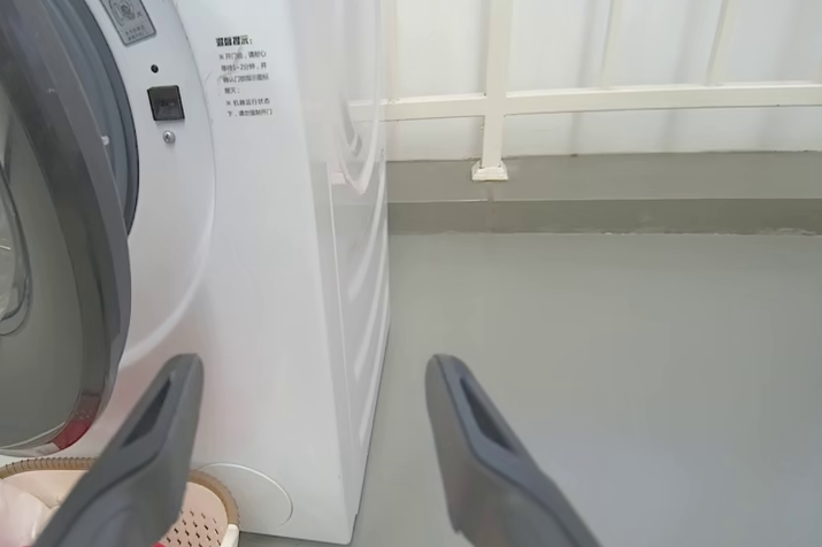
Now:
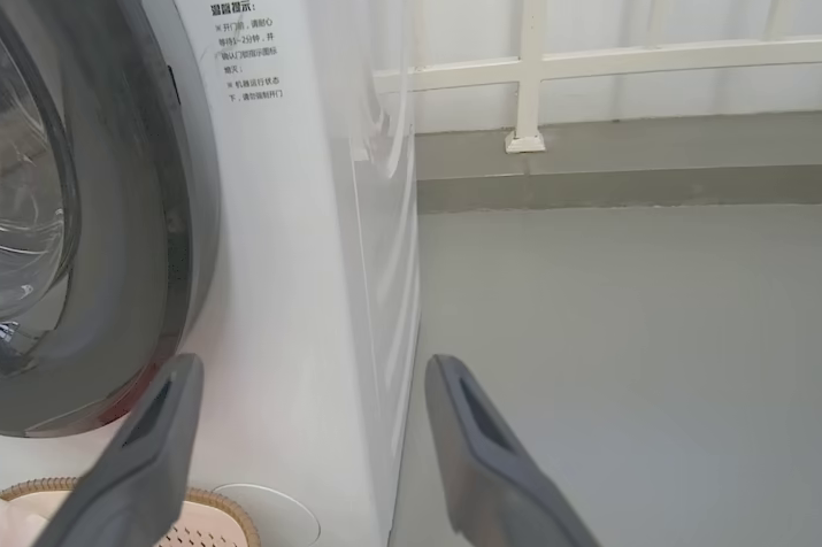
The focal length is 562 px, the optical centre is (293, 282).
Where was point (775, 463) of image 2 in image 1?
[703, 460]
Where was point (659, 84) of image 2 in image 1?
[613, 122]
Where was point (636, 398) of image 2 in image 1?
[583, 402]
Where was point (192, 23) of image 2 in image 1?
[199, 52]
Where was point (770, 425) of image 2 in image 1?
[701, 427]
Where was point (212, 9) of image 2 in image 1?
[217, 41]
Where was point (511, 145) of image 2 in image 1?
[476, 173]
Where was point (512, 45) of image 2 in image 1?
[478, 82]
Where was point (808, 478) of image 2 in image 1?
[732, 473]
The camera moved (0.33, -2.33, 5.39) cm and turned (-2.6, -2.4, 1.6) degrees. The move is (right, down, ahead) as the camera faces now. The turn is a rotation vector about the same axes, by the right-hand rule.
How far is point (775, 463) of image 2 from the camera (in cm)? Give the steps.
Same point in image 1: (703, 460)
Lens distortion: too large to triangulate
Depth ≈ 53.5 cm
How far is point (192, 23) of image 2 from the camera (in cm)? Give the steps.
Same point in image 1: (199, 52)
Lens distortion: small
Without the rotation = (199, 52) rotated by (2.6, 2.4, -1.6) degrees = (215, 26)
Parallax in x = 215 − 192 = 23 px
Pixels from centre = 215 − 293 = -78 px
Depth = (focal length × move right − pixels from centre × move ahead) / parallax = (562 × 0.33 − (-78) × 5.39) / 23 = (185.46 − (-420.42)) / 23 = 605.88 / 23 = 26.3 cm
